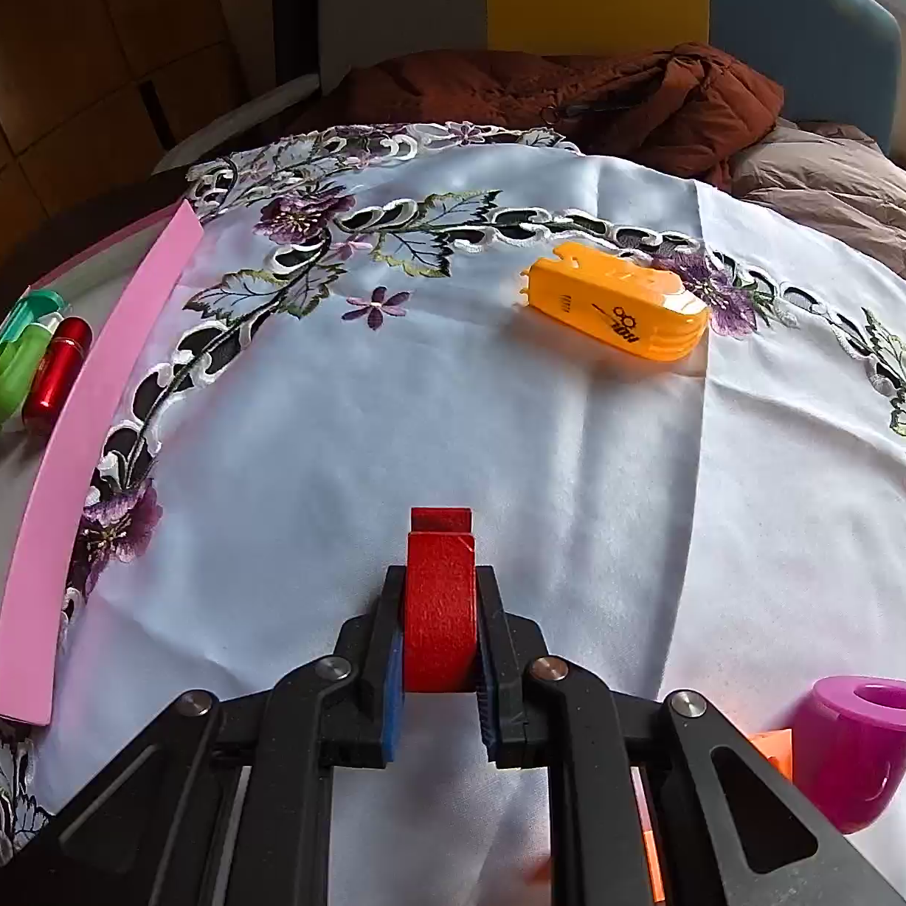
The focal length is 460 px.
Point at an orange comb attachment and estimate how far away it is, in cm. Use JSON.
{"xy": [617, 309], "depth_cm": 14.9}
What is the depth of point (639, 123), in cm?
35.9
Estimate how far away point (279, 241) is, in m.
0.228
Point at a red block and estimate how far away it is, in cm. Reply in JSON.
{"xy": [438, 611], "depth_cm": 9.5}
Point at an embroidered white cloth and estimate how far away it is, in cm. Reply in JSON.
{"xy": [513, 464], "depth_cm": 14.1}
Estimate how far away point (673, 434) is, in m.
0.141
